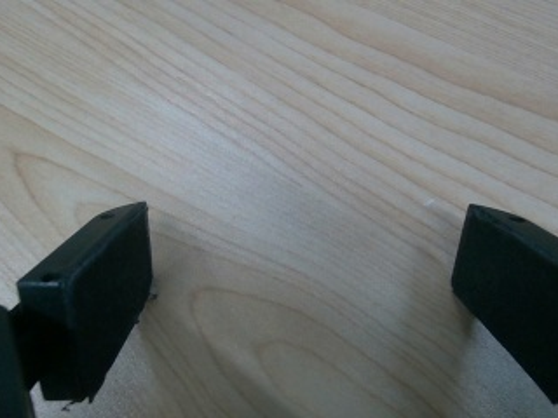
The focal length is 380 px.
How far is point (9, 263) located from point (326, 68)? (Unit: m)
~0.120 m
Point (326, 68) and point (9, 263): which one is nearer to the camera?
Point (9, 263)
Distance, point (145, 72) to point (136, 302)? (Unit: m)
~0.090 m
